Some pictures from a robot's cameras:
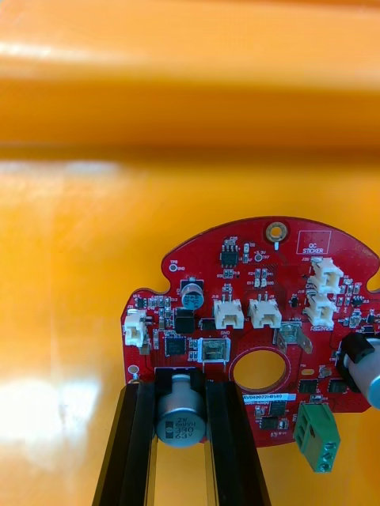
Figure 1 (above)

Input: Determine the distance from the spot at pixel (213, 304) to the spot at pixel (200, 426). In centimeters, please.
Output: 3.7
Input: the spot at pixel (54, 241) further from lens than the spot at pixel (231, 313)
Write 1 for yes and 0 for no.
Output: 1
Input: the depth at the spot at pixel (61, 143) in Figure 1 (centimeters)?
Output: 11.4
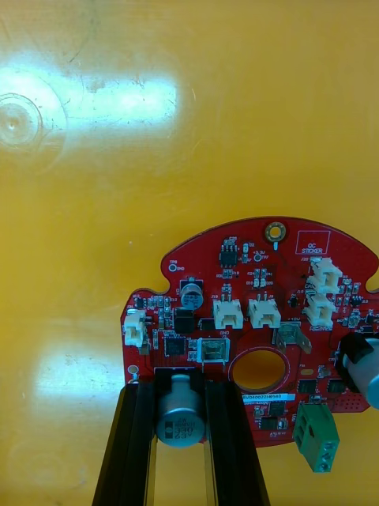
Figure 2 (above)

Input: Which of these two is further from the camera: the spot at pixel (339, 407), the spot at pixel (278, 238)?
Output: spot at pixel (339, 407)
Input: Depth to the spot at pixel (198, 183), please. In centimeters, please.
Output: 11.4
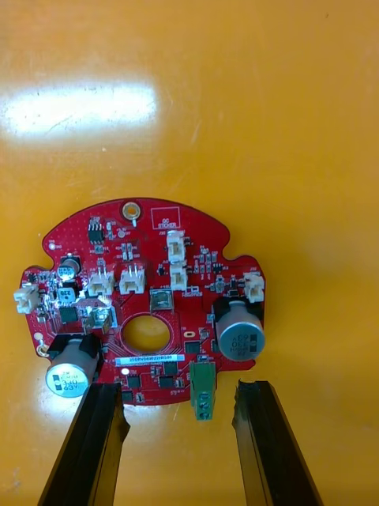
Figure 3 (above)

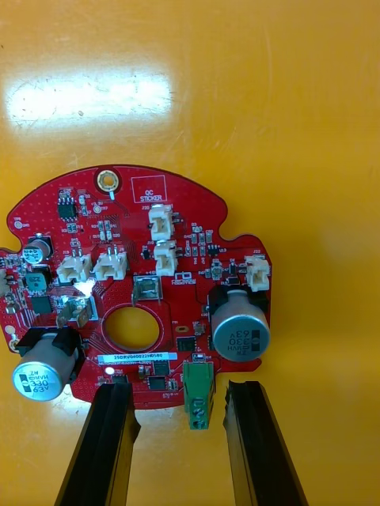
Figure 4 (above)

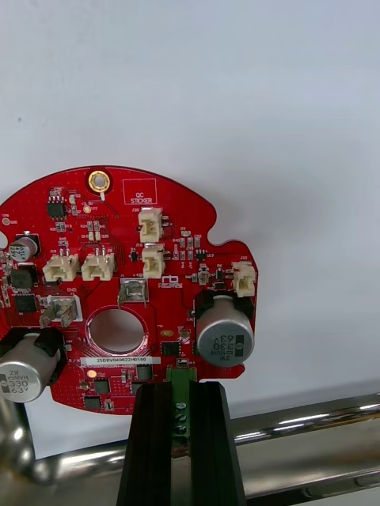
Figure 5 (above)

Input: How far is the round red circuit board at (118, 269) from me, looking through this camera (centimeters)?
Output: 10.3
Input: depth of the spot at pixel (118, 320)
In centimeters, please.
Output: 10.9
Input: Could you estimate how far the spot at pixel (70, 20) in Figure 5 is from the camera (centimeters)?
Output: 9.4
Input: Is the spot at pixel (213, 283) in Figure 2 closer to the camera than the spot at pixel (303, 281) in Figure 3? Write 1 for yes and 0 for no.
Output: 1
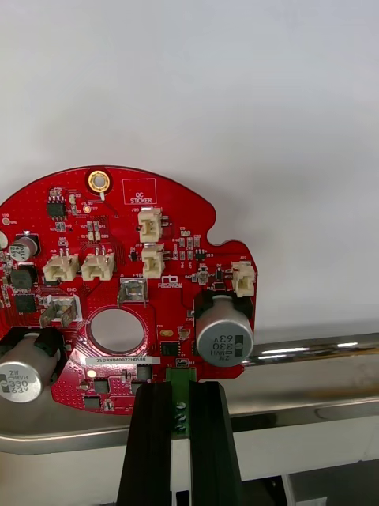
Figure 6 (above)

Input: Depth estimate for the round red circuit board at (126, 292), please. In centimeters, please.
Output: 10.4
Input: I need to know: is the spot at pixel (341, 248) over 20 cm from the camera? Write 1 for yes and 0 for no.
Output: 0
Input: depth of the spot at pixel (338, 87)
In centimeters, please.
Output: 11.6
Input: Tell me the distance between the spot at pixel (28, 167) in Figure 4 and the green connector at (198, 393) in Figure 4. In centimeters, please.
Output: 9.3
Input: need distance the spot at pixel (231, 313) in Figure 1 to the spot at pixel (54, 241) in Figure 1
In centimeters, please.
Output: 7.4
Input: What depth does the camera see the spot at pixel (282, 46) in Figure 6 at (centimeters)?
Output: 10.8
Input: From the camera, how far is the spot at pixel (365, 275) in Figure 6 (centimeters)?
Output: 15.0
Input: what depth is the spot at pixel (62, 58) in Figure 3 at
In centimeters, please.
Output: 10.8
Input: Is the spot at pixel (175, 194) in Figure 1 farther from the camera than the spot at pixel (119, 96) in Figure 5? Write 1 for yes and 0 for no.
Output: 1
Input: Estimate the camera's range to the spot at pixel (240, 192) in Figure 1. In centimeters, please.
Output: 12.9
